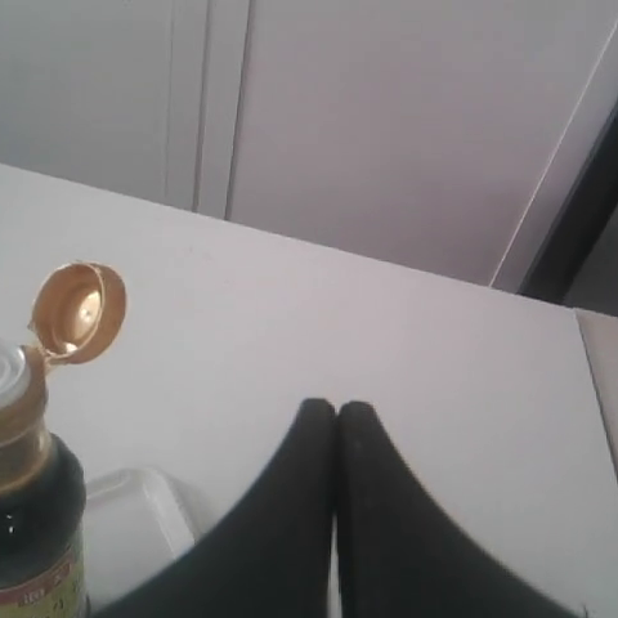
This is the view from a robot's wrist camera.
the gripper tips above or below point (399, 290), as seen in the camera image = Below.
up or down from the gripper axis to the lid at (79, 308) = Down.
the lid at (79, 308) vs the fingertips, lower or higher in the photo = Higher.
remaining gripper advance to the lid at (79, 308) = 13.2 centimeters.
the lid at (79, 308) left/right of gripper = Left.
